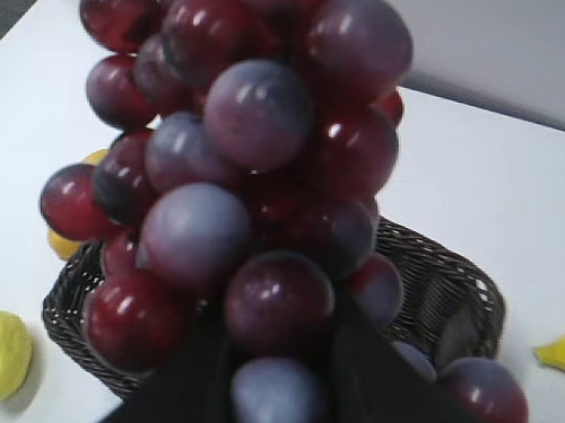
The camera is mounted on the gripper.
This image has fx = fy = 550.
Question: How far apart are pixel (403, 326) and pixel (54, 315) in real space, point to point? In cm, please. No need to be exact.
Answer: Looks like 25 cm.

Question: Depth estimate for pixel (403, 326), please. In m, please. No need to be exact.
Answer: Around 0.40 m.

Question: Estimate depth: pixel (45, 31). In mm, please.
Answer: Roughly 717 mm from the viewpoint.

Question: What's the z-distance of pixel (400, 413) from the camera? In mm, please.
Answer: I'd say 72 mm.

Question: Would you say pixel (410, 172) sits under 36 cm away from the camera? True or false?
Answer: false

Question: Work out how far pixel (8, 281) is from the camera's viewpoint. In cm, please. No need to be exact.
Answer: Pixel (8, 281) sits about 54 cm away.

